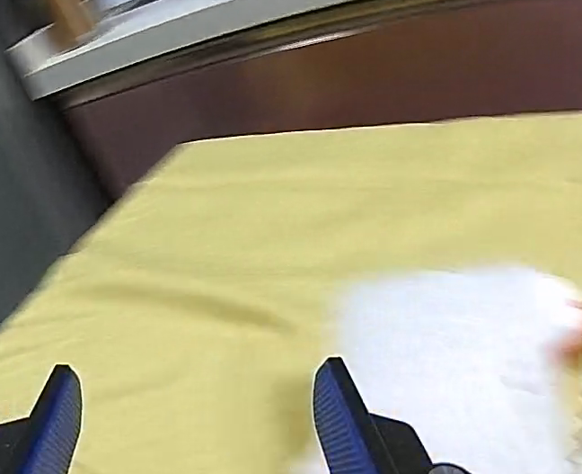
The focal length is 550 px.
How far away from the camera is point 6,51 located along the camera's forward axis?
66.9 cm

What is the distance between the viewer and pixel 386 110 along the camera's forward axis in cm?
65.2

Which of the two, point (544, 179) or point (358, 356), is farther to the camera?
point (544, 179)

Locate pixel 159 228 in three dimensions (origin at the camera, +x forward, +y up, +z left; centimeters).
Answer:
(39.3, 0.6, 9.5)

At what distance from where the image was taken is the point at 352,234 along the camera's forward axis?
0.32 metres

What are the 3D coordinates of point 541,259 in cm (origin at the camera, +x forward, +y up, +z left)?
(26.1, -1.1, -12.8)

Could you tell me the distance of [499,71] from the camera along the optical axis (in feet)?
1.94

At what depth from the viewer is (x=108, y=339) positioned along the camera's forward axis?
0.31 meters

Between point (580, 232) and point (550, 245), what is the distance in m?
0.02

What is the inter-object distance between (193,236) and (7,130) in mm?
450

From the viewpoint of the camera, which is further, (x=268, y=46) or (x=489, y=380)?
(x=268, y=46)

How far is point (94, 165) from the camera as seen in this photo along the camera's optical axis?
818 mm

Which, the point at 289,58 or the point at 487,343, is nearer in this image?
the point at 487,343

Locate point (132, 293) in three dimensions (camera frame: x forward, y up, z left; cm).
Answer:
(34.0, -3.6, 10.0)

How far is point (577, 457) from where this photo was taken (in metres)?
0.18

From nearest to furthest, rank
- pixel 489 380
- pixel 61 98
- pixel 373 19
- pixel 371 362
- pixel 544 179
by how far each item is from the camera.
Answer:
1. pixel 489 380
2. pixel 371 362
3. pixel 544 179
4. pixel 373 19
5. pixel 61 98

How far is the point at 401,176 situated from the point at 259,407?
0.589 feet

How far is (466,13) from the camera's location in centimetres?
55.8

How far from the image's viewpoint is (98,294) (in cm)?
35.2

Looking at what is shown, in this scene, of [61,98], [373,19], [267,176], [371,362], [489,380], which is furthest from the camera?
[61,98]

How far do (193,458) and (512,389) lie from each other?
0.465 ft

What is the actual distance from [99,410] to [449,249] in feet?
0.67

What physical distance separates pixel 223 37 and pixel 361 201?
0.38 meters
